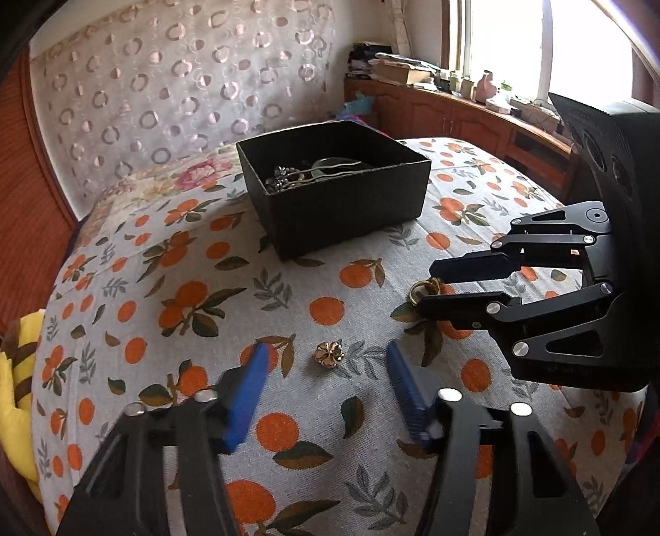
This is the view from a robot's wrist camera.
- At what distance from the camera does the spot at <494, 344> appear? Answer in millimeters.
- ~130 millimeters
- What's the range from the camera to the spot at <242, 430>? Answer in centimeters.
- ~6.9 centimeters
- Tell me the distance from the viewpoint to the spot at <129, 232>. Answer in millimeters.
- ~226 millimeters
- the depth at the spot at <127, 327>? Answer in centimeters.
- ~14.3 centimeters
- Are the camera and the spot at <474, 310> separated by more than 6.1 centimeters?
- yes
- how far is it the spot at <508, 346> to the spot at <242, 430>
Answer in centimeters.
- ~11.0 centimeters
